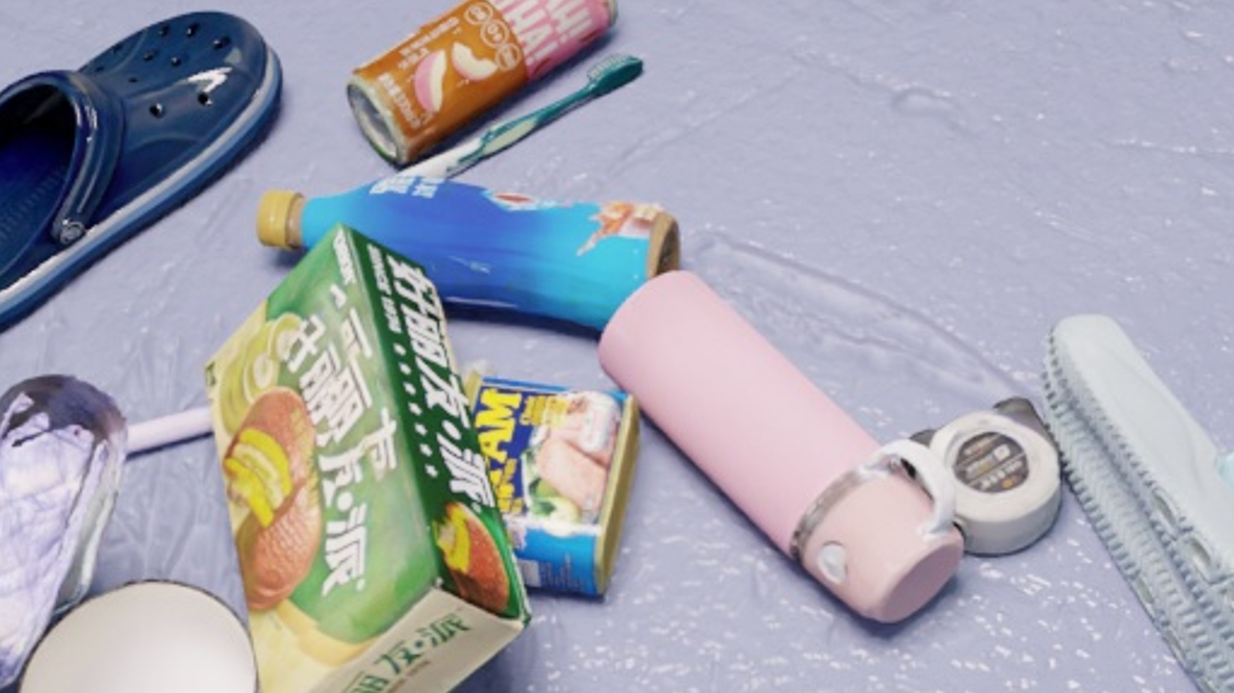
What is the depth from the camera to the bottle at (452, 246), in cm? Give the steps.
Edge pixels: (258, 214), (680, 264)
Real span across the view ≈ 21.8 cm
Span in the image = √((680 − 258)² + (264 − 214)²) = 425 px
Focal length ≈ 2220 px
Distance from the camera = focal length × real span ÷ span in the image = 2220 × 21.8 ÷ 425 = 113.9 cm
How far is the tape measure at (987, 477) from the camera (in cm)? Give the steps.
Edge pixels: (966, 413), (1032, 545)
Real span across the view ≈ 6.9 cm
Span in the image = √((1032 − 966)² + (545 − 413)²) = 148 px
Distance from the camera = focal length × real span ÷ span in the image = 2220 × 6.9 ÷ 148 = 103.5 cm
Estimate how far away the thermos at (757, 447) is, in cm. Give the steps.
Edge pixels: (623, 300), (935, 595)
Real span across the view ≈ 20.1 cm
Span in the image = √((935 − 623)² + (595 − 300)²) = 429 px
Distance from the camera = focal length × real span ÷ span in the image = 2220 × 20.1 ÷ 429 = 104.0 cm
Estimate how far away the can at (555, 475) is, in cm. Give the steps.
Edge pixels: (553, 386), (553, 593)
Real span across the view ≈ 10.0 cm
Span in the image = 593 − 386 = 207 px
Distance from the camera = focal length × real span ÷ span in the image = 2220 × 10.0 ÷ 207 = 107.2 cm
